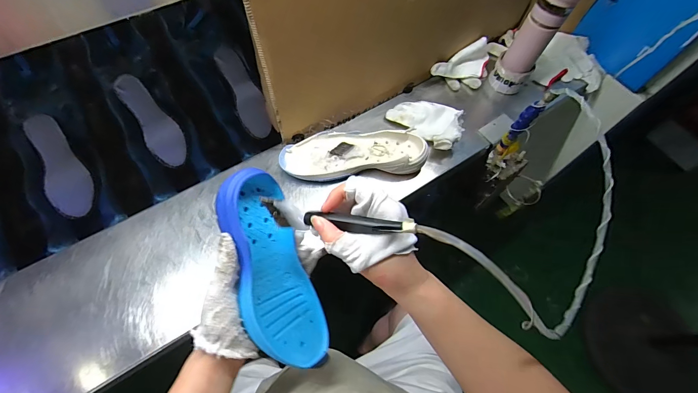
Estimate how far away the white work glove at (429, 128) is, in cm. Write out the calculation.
Endpoints: (386, 112), (462, 134)
Real size ≈ 16.9 cm
Size in pixels = √((462 − 386)² + (134 − 112)²) = 79 px
Focal length ≈ 330 px
Depth = focal length × real size / size in pixels = 330 × 16.9 / 79 = 70.6 cm
